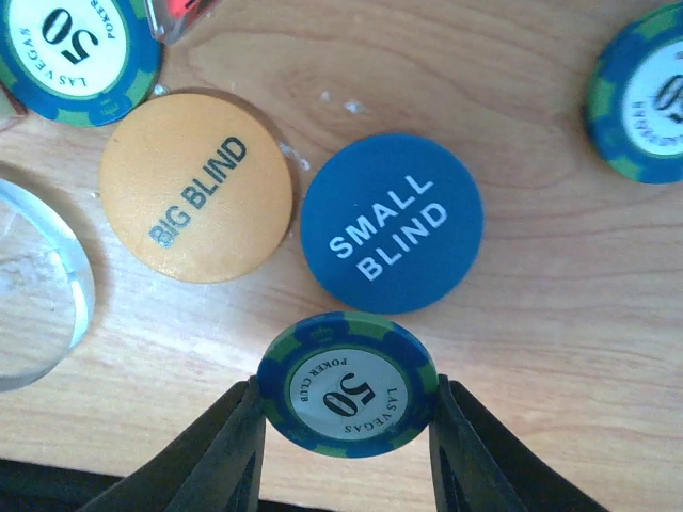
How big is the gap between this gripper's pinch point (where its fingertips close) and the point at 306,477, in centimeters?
6.3

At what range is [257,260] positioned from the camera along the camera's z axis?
11.2cm

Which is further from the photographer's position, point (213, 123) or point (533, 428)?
point (533, 428)

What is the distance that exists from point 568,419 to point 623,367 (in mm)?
24

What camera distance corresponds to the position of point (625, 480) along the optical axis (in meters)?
0.144

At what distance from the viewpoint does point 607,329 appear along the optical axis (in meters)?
0.125

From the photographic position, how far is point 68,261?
11.1 centimetres

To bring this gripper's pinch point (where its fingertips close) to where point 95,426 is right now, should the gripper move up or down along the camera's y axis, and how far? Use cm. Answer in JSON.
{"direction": "down", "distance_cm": 2.1}

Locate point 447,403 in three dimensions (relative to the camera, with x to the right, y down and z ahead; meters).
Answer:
(0.020, 0.028, 0.079)

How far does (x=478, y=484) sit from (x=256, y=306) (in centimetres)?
7.6

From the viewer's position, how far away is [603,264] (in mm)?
118

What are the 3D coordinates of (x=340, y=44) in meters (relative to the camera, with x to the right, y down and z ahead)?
(0.000, -0.050, 0.099)

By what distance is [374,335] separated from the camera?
0.083 metres

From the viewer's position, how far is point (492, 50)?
100mm

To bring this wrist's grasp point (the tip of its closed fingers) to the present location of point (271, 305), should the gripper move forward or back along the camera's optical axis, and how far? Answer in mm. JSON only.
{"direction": "forward", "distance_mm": 25}

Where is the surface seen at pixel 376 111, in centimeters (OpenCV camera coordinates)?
(0.8, -3.6, 10.4)

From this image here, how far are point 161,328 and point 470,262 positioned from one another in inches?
3.54

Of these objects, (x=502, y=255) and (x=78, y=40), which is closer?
(x=78, y=40)

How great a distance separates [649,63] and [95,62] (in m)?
0.129

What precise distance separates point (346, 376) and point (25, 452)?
0.122 m

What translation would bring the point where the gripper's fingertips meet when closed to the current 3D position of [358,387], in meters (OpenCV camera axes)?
(0.002, -0.006, -0.008)

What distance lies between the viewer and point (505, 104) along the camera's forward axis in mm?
104

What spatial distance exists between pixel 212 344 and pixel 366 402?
56mm

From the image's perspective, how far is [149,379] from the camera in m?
0.127
